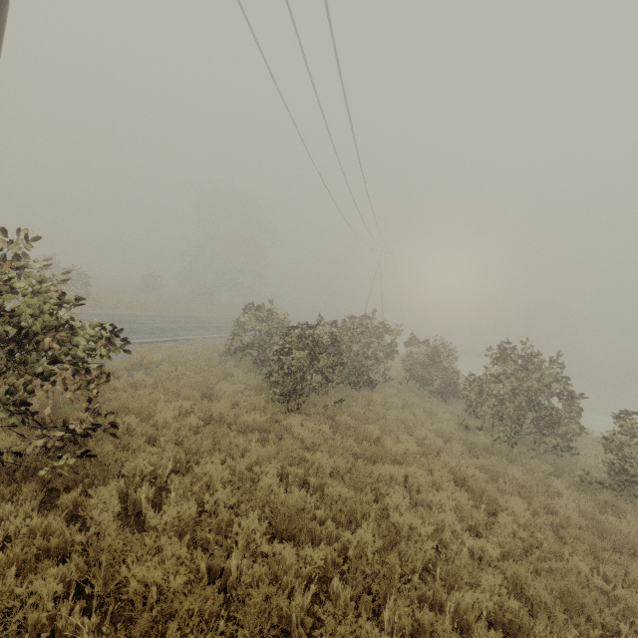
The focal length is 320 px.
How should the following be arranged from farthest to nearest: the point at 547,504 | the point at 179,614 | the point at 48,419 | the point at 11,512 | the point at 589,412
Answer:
1. the point at 589,412
2. the point at 547,504
3. the point at 48,419
4. the point at 11,512
5. the point at 179,614

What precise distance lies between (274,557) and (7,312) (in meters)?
4.78

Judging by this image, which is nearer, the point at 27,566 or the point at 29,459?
the point at 27,566

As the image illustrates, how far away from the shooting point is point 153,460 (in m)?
5.81

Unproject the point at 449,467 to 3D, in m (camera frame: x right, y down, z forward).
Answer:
(3.46, 3.94, 8.48)

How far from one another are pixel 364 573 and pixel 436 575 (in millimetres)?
1019

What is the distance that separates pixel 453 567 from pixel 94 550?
4813 mm

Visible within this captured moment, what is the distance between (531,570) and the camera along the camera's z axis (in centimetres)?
495

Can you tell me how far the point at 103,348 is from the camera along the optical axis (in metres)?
5.52

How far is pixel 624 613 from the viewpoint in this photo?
4590mm

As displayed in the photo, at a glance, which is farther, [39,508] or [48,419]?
[48,419]

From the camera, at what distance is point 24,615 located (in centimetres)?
307

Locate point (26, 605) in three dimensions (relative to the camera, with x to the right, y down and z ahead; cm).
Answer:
(-309, 303, 337)

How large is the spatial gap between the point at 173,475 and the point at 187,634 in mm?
2991

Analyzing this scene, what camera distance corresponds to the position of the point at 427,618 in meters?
3.78

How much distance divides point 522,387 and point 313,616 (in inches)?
365

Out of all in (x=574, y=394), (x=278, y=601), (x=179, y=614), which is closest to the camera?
(x=179, y=614)

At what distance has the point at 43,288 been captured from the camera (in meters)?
4.42

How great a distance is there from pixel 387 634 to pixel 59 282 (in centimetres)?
617

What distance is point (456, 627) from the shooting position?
147 inches

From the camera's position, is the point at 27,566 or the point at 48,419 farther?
the point at 48,419
